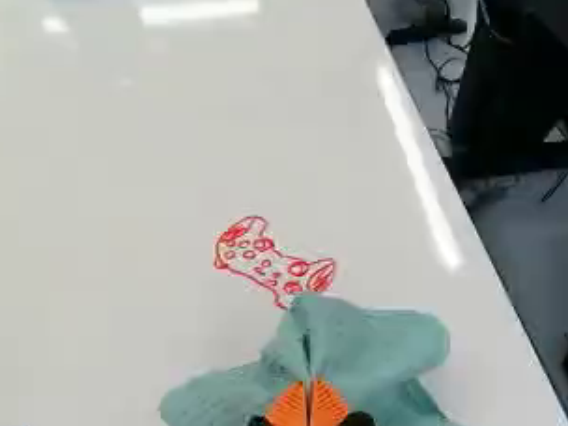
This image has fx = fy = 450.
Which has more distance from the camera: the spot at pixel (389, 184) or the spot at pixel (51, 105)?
the spot at pixel (51, 105)
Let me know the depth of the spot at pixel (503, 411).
approx. 26.8 cm
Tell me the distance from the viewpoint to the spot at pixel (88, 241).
approx. 38.0 cm
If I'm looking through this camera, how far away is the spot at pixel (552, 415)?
approx. 26.5 cm
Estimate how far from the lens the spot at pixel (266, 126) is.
approx. 46.4 cm
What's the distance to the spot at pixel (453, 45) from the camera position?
approx. 194.0 cm
